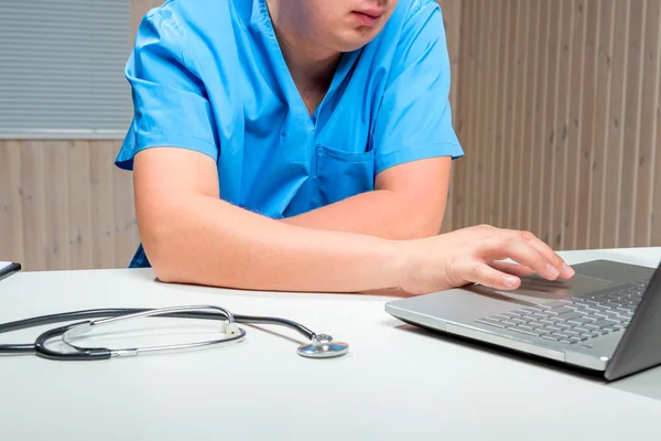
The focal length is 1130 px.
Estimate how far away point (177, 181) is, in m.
1.353
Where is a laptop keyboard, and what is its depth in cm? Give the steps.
Location: (575, 315)
Edges: (476, 320), (639, 302)
Span in the image = sqrt((639 - 476)^2 + (320 - 302)^2) = 164 px
Actual span: about 15.3 cm
Depth = focal length * actual span / span in the image = 1130 * 15.3 / 164 = 105.4 cm
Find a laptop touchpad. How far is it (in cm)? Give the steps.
Location: (555, 287)
Edges: (498, 291), (613, 283)
Span in the image = sqrt((613 - 498)^2 + (291 - 283)^2) = 115 px
Actual span: about 11.9 cm
Depth = focal length * actual span / span in the image = 1130 * 11.9 / 115 = 116.9 cm
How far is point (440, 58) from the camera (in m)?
1.647
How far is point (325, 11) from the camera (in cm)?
147.0
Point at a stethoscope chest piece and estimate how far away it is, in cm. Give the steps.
Location: (323, 347)
Edges: (299, 348), (348, 346)
Span in the image = sqrt((348 - 299)^2 + (348 - 346)^2) = 49 px
Actual span: about 4.5 cm
Depth = focal length * actual span / span in the image = 1130 * 4.5 / 49 = 103.8 cm
